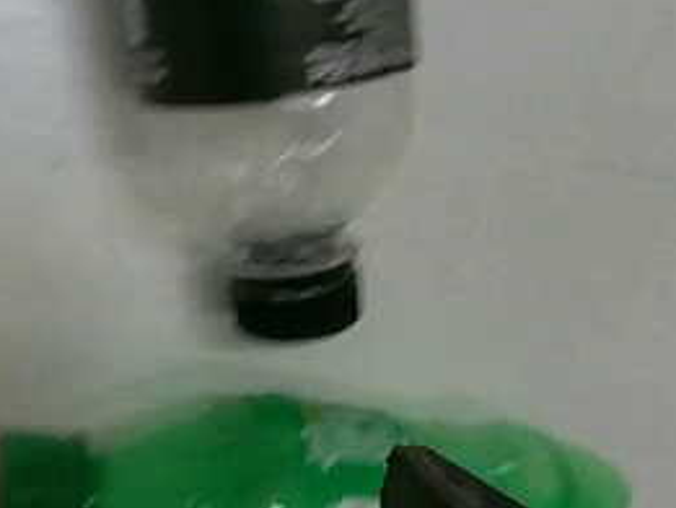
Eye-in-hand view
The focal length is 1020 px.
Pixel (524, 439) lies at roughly 270 mm from the camera.
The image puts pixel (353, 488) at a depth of 230 mm.
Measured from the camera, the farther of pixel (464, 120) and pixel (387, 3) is pixel (464, 120).
